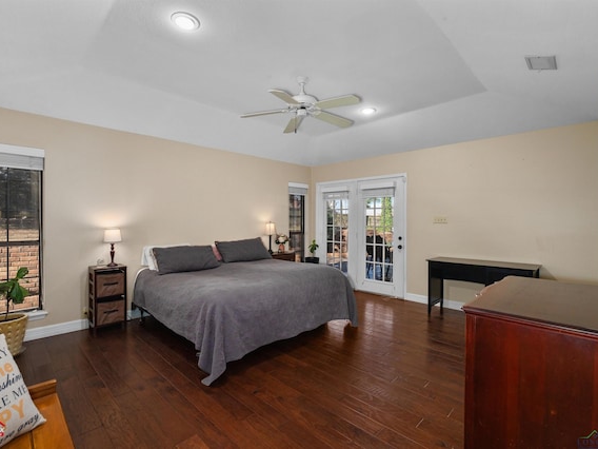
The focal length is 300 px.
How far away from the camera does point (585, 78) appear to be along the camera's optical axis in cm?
261

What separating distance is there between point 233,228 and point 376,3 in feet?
12.6

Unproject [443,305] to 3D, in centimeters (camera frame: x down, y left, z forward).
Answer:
(121, -216, 465)

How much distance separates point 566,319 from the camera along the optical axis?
1396 mm

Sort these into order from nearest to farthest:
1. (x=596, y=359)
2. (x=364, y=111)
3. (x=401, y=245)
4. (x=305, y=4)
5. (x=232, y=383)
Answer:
1. (x=596, y=359)
2. (x=305, y=4)
3. (x=232, y=383)
4. (x=364, y=111)
5. (x=401, y=245)

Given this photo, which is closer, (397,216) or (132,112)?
(132,112)

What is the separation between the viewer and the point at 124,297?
11.7ft

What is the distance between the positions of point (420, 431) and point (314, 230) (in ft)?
15.3

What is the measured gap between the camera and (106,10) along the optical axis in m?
2.14

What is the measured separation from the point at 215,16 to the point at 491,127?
3.64 metres

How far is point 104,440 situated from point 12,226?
2703 millimetres

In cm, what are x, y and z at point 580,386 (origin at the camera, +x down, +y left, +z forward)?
(66, -114, 128)

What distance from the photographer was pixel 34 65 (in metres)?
2.71

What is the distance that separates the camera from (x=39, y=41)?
2.37 metres

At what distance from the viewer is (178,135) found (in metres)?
4.31

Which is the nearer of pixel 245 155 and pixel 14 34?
pixel 14 34

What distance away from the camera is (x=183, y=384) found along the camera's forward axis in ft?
7.87

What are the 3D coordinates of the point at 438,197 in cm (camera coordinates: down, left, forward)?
(-41, -214, 477)

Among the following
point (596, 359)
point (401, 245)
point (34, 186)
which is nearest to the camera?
point (596, 359)

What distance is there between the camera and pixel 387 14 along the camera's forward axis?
2.16 meters

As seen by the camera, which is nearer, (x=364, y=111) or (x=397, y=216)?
(x=364, y=111)

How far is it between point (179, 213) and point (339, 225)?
3.03 meters

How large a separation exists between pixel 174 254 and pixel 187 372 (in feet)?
5.33
